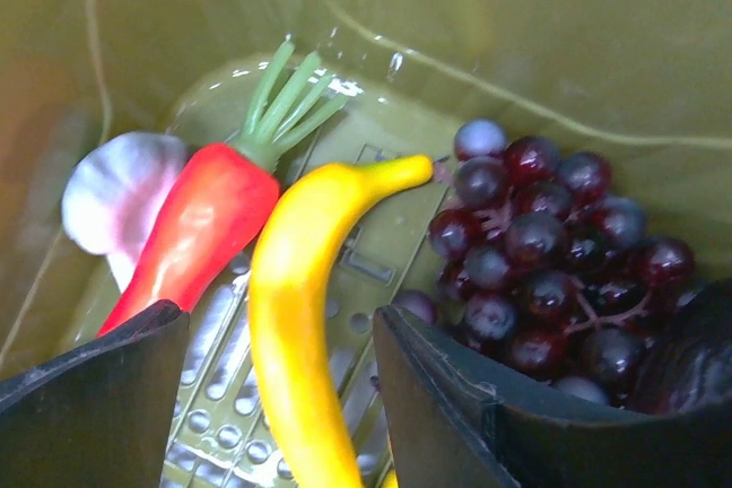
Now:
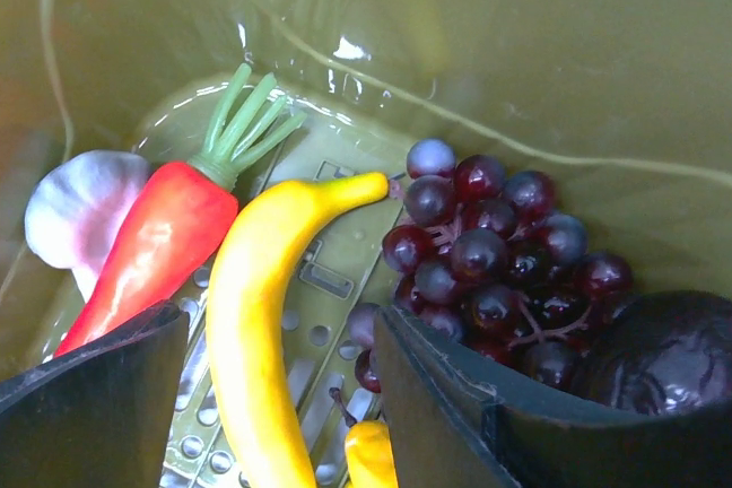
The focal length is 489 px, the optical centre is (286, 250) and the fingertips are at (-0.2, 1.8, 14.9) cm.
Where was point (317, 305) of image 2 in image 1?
[357, 292]
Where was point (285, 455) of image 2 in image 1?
[327, 446]
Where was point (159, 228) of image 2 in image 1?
[201, 213]
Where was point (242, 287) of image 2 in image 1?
[284, 273]
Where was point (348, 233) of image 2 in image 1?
[389, 218]
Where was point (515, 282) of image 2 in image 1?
[571, 268]
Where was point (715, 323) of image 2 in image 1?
out of view
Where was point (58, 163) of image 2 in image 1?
[96, 144]
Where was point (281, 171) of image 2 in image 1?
[321, 154]
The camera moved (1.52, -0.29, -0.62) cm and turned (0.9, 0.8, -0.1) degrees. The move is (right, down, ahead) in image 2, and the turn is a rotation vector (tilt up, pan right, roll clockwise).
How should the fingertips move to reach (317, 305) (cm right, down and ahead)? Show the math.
Same point in image 1: (357, 292)
Lens distortion: small
With the camera's turn undone = (357, 292) rotated by (-0.9, -0.8, 0.1) degrees = (350, 300)
Disparity in x = 350 - 317 = 33 px
Pixels from centre = 350 - 286 = 64 px
Depth = (focal length * move right - pixels from centre * move ahead) / disparity = (489 * 1.52 - 64 * (-0.62)) / 33 = (743.28 - (-39.68)) / 33 = 782.96 / 33 = 23.7 cm
Right of the camera = (x - centre x) * depth / focal length = (317 - 286) * 23.7 / 489 = 1.5 cm
Down from the camera = (y - centre y) * depth / focal length = (305 - 250) * 23.7 / 489 = 2.7 cm
Offset = (right, down, depth) - fingertips = (1.5, 2.7, 23.7) - (-0.2, 1.8, 14.9) = (1.7, 0.9, 8.8) cm
Between the fingers? no
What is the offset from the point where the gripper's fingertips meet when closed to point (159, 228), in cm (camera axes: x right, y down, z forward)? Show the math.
Same point in image 1: (201, 213)
Lens distortion: small
With the camera's turn undone = (201, 213) rotated by (-0.9, -0.8, 0.1) degrees = (194, 220)
Disparity in x = 194 - 159 = 35 px
Pixels from centre = 194 - 286 = -92 px
Depth = (focal length * move right - pixels from centre * move ahead) / disparity = (489 * 1.52 - (-92) * (-0.62)) / 35 = (743.28 - 57.04) / 35 = 686.24 / 35 = 19.6 cm
Right of the camera = (x - centre x) * depth / focal length = (159 - 286) * 19.6 / 489 = -5.1 cm
Down from the camera = (y - centre y) * depth / focal length = (228 - 250) * 19.6 / 489 = -0.9 cm
Offset = (right, down, depth) - fingertips = (-5.1, -0.9, 19.6) - (-0.2, 1.8, 14.9) = (-4.9, -2.7, 4.7) cm
Between the fingers? no
